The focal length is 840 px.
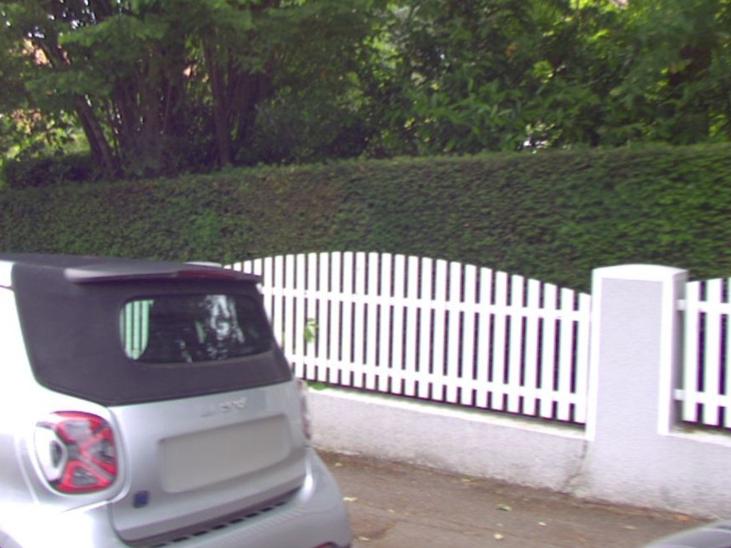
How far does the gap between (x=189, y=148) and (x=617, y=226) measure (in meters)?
5.44

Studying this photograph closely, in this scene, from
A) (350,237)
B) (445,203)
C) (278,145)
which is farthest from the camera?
(278,145)

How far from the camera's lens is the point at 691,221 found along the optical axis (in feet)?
17.7

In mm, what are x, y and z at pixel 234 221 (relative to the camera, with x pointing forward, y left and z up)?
(7036, 1099, 431)

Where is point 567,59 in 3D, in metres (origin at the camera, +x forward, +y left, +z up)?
(8.07, -1.78, 1.89)

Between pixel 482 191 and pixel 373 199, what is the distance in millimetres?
833

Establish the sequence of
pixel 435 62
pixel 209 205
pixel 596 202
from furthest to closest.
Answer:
pixel 435 62
pixel 209 205
pixel 596 202

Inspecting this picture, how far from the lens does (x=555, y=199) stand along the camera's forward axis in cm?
575

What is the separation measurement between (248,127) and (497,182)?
4.56m

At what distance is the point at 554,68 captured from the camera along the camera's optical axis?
7.80m

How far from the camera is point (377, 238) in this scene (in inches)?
250

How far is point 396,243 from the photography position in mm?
6292

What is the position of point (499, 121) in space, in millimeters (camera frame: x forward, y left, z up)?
(7275, -1072, 1235)

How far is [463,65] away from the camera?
7300 millimetres

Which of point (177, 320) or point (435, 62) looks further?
point (435, 62)

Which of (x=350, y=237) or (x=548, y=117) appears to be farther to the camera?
(x=548, y=117)

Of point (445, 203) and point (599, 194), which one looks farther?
point (445, 203)

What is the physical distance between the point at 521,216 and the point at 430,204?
0.63m

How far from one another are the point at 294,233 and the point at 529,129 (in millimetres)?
2116

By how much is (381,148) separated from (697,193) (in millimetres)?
4187

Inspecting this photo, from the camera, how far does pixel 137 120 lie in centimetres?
1002

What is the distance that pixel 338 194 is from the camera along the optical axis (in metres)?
6.48

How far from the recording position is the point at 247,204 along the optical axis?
6.93 meters
